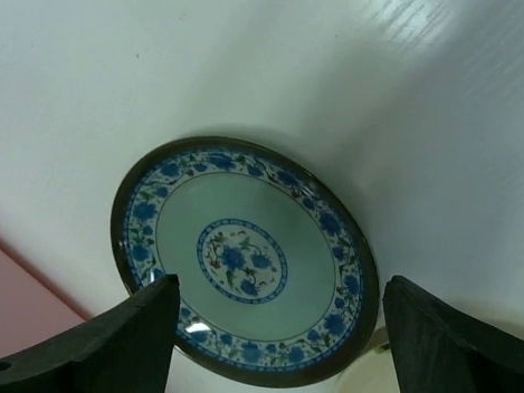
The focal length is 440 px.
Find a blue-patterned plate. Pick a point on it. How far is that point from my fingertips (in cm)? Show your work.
Where the fingertips would meet: pixel (281, 283), depth ~ 14.9 cm
Blue-patterned plate: pixel (270, 258), depth ~ 23.2 cm
Ahead = object depth - fingertip depth = 23.2 - 14.9 = 8.3 cm
Right of the fingertips ~ -0.7 cm
Down from the fingertips ~ -0.1 cm
Straight-line distance = sqrt(ahead**2 + right**2 + down**2) = sqrt(8.3**2 + (-0.7)**2 + (-0.1)**2) = 8.3 cm
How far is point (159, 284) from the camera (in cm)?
13.3
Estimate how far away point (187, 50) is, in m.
0.197
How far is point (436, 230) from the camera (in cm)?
19.6
